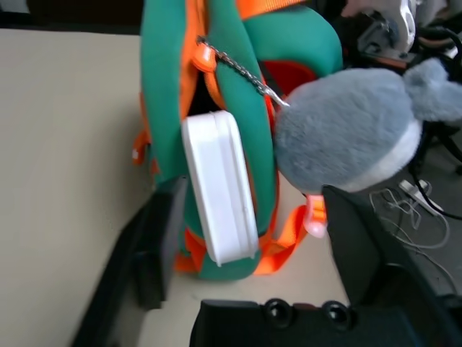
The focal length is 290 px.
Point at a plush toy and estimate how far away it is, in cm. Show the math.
Position in the image: (349, 130)
Opposite edges: (350, 69), (388, 178)
Size in pixels = sqrt((388 - 350)**2 + (178 - 69)**2) = 115 px
Actual size ~ 6.8 cm
Depth = focal length * actual size / size in pixels = 290 * 6.8 / 115 = 17.1 cm
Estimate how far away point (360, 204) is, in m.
0.10
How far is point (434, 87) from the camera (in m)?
0.15
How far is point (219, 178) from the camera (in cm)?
16.2
